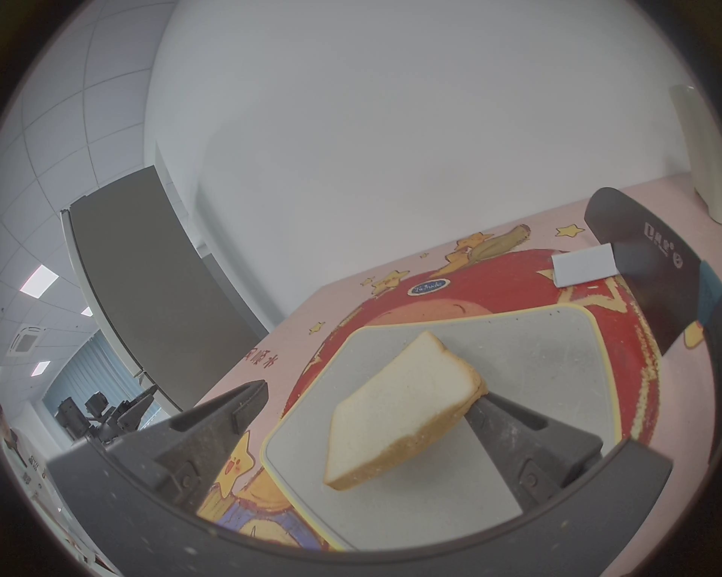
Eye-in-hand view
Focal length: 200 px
At what distance from the camera does the spot at (323,159) appear?
[A] 0.095 m
[B] 0.408 m
[C] 0.045 m
[D] 0.196 m
B
In terms of distance from the camera, does the spot at (413,317) exceed the spot at (258,289)?
[A] No
[B] Yes
A
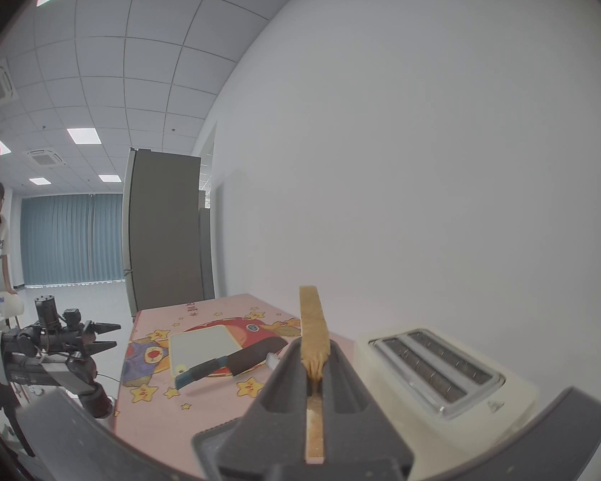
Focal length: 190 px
At what distance from the camera does the spot at (299,232) appear?
[A] 0.661 m
[B] 0.391 m
A
In terms of distance from the camera, does the spot at (289,308) exceed the spot at (319,264)?
[A] No
[B] Yes
B
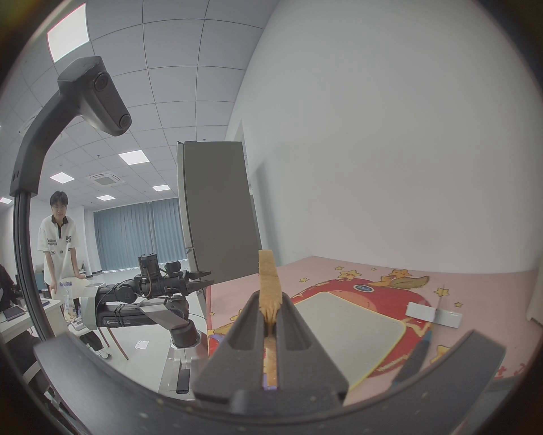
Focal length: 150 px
At what distance from the camera does the spot at (167,136) appear?
[A] 2.175 m
[B] 3.537 m
A
In terms of distance from the camera, does the spot at (331,143) exceed the spot at (222,119)?
[A] No
[B] Yes
A
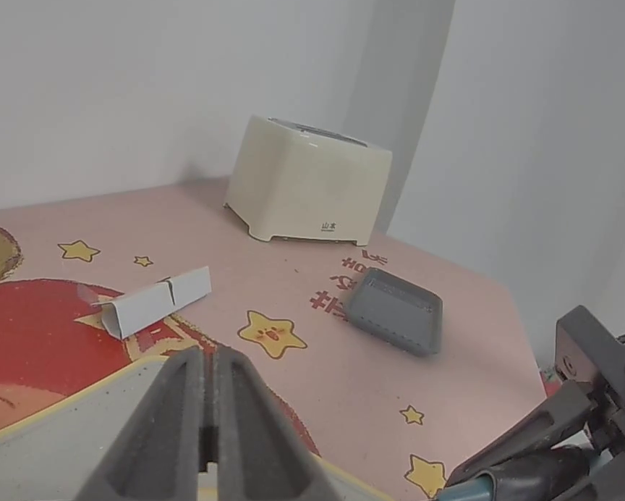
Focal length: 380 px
At what distance from the camera does the spot at (144,227) appear?
[A] 0.277 m
[B] 0.426 m
B
In terms of distance from the camera, does the spot at (341,315) exceed the spot at (71,370)?
[A] Yes
[B] No
A
